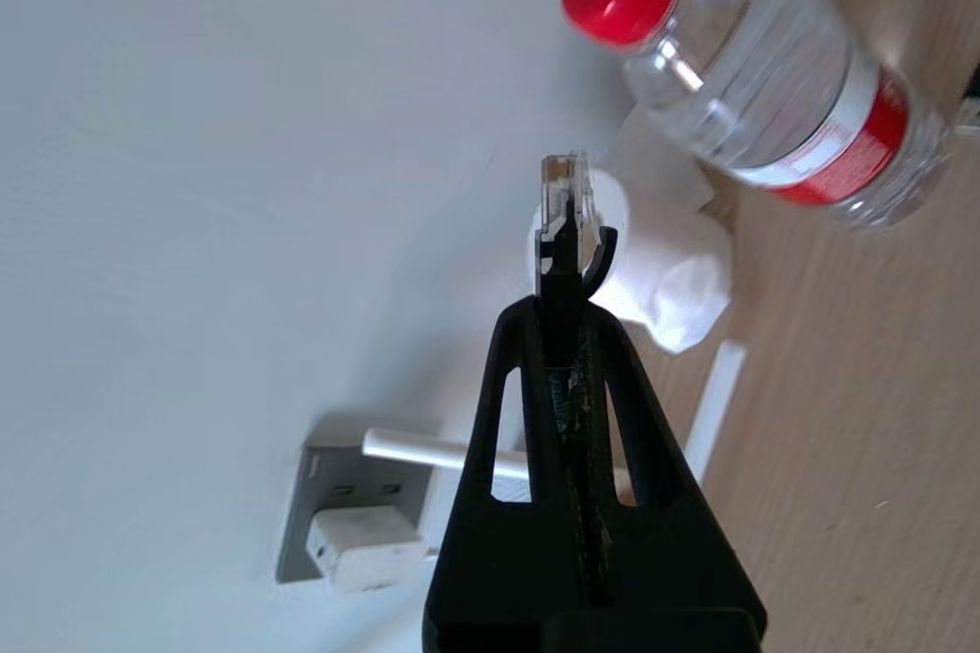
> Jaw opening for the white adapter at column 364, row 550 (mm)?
Roughly 52 millimetres.
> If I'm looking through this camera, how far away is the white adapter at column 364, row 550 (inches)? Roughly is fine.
Roughly 14 inches.
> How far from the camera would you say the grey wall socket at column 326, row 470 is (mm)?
Roughly 384 millimetres.
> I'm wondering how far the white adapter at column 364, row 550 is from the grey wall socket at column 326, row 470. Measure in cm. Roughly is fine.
Roughly 6 centimetres.
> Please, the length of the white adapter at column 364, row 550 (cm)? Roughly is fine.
Roughly 8 centimetres.
